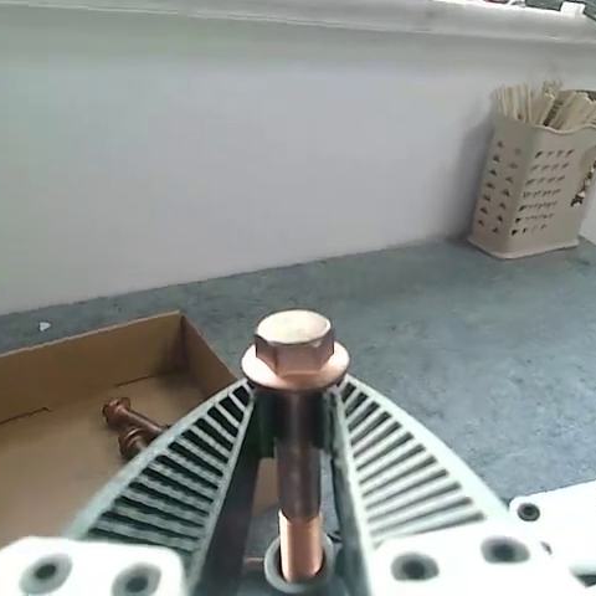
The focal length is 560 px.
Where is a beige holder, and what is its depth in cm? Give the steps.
Position in the image: (543, 173)
Edges: (529, 253), (554, 130)
Span in the image = sqrt((554 - 529)**2 + (253 - 130)**2) = 126 px
Actual span ~ 14.9 cm
Distance from the camera = focal length * actual span / span in the image = 560 * 14.9 / 126 = 66.2 cm
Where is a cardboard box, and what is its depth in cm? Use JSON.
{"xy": [31, 452], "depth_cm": 35.1}
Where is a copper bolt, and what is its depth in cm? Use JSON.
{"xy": [130, 440], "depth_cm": 34.8}
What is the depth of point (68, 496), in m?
0.327
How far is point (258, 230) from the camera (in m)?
0.564
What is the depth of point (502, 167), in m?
0.632
